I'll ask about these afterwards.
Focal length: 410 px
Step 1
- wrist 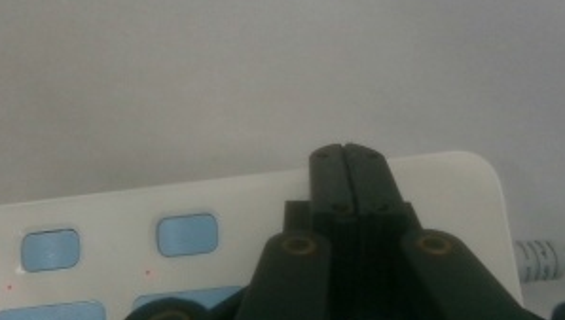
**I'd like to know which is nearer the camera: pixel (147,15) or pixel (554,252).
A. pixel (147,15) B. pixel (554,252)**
B

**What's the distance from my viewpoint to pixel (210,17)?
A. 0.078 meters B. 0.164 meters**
B

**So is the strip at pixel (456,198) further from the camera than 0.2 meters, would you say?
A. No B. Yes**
A

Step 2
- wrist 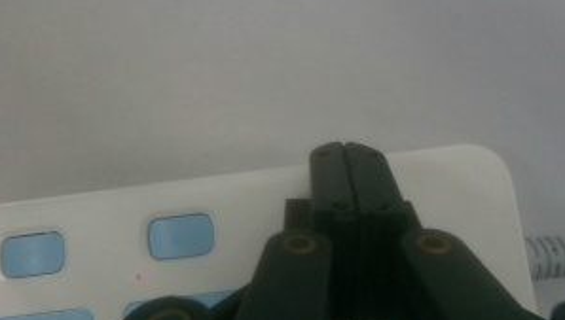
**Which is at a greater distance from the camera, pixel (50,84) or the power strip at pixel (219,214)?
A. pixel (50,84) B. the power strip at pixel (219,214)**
A

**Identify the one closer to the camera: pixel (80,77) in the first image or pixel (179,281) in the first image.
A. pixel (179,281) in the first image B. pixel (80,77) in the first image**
A

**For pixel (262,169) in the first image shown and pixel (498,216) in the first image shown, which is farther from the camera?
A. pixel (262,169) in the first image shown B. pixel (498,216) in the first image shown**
A

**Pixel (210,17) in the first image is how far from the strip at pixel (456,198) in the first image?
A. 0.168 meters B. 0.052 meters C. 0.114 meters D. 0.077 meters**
C

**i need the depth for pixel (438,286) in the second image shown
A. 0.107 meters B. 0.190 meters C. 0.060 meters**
C

